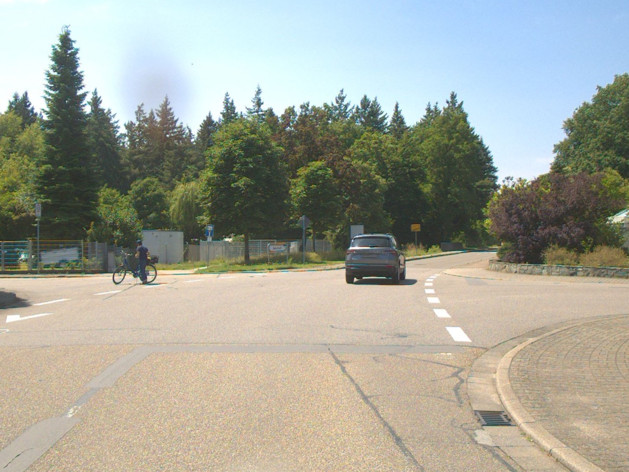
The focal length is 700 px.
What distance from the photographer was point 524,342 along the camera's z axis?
34.8 ft

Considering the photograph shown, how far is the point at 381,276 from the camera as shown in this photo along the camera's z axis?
920 inches

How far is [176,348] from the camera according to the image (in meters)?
9.74

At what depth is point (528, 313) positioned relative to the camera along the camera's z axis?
1399cm

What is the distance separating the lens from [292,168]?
5746 cm

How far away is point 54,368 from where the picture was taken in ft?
27.1

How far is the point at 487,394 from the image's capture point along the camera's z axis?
7310 millimetres

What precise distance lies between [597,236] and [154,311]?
28285 mm

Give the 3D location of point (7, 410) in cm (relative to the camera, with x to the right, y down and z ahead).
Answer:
(-281, 152, 626)

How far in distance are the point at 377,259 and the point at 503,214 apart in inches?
554

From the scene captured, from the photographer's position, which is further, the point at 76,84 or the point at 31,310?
the point at 76,84

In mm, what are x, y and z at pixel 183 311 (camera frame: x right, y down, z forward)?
(-2752, 1496, 14486)

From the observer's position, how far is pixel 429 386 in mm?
7669

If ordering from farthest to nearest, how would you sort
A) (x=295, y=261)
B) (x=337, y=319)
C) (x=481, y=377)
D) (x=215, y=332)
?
(x=295, y=261), (x=337, y=319), (x=215, y=332), (x=481, y=377)

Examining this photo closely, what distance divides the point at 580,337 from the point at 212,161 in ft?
122

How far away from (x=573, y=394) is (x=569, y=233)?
2598 centimetres

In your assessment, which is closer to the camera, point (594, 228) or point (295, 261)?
point (594, 228)

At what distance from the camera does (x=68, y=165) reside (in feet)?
133

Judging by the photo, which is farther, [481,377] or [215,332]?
[215,332]

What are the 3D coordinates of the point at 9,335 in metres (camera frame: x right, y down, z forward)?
(-5.08, 1.58, 11.41)

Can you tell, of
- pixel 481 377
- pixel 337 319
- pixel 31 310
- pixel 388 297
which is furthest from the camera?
pixel 388 297

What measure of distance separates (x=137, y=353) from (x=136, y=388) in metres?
2.33

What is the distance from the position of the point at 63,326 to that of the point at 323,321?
4.69 metres
